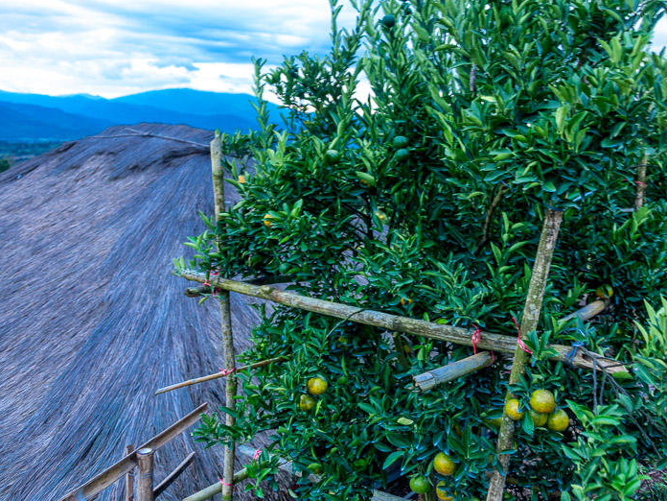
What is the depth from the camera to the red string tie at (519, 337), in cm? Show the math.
Edges: (512, 316), (530, 354)
Physical size parallel to the image plane: about 14.7 cm
Apparent size = sqrt((530 - 512)^2 + (354 - 316)^2) = 42 px
Focal length: about 500 px
Depth = focal length * physical size / apparent size = 500 * 14.7 / 42 = 175.0 cm
